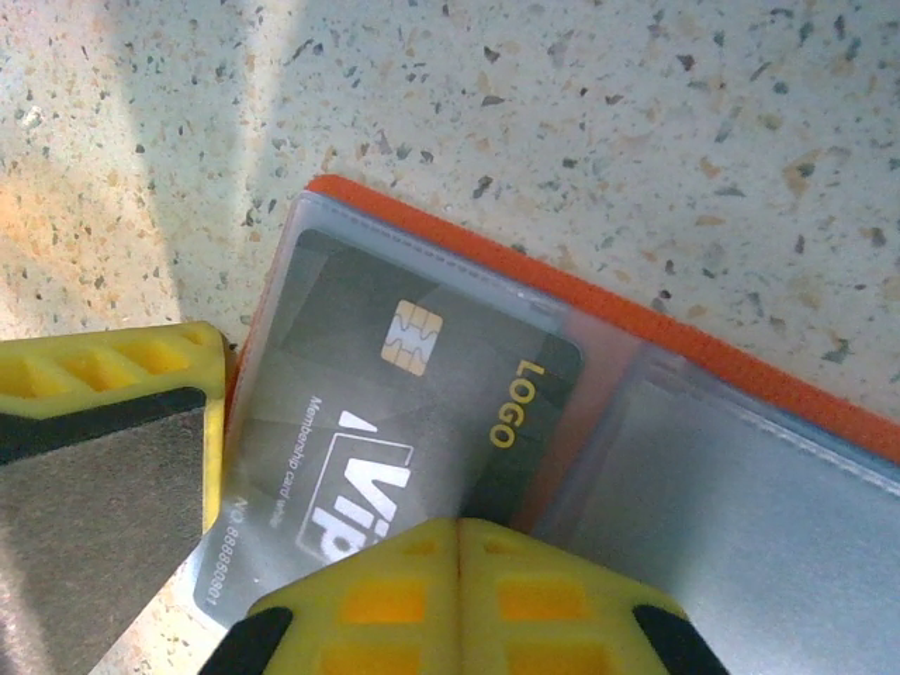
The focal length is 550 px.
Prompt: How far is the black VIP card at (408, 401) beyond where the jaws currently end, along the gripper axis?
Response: 16 millimetres

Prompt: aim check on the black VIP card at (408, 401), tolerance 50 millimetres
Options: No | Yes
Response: Yes

